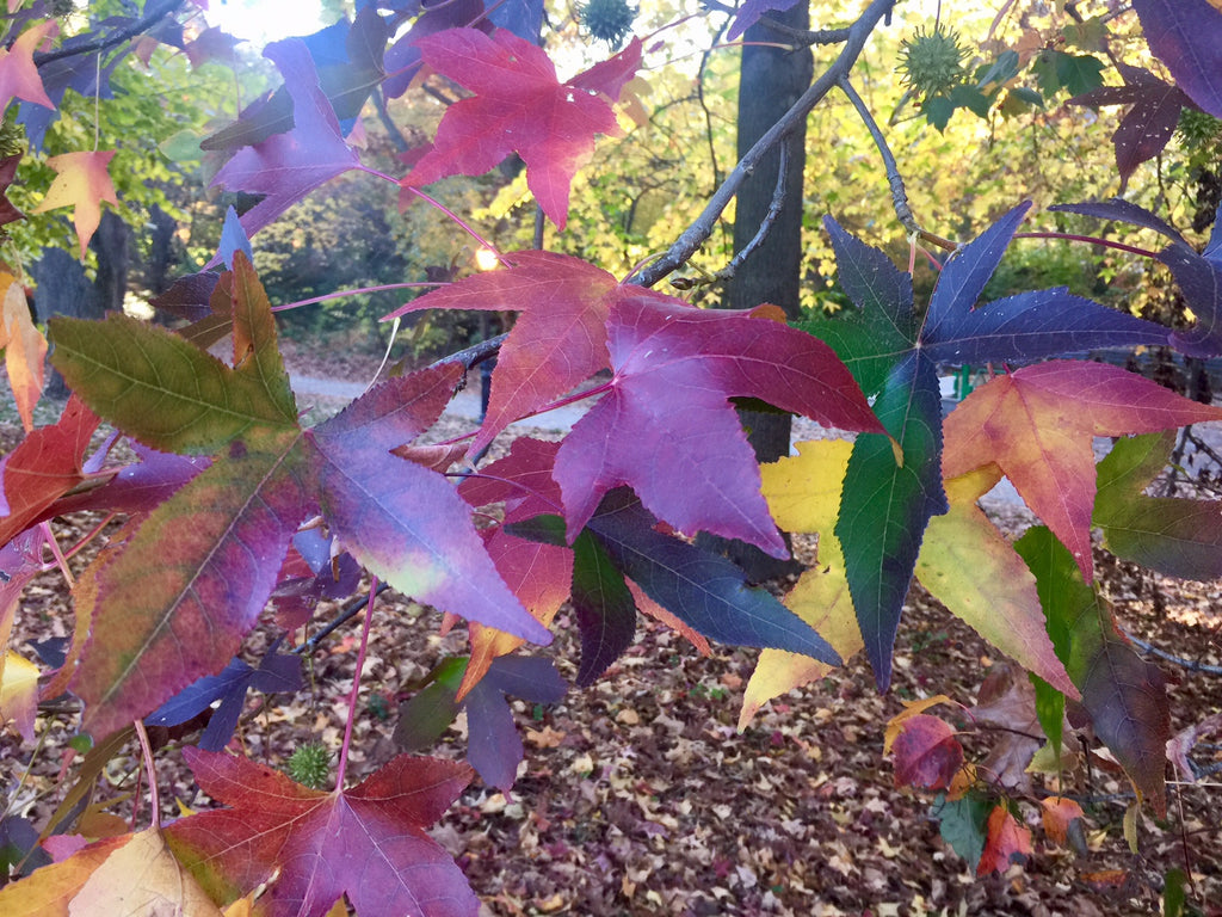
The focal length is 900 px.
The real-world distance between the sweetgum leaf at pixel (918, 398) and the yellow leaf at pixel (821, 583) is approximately 8.1cm.
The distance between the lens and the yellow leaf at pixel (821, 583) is 30.3cm.
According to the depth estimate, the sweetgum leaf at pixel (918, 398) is 25.0cm from the camera.
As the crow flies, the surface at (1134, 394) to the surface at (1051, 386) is 2.2cm.
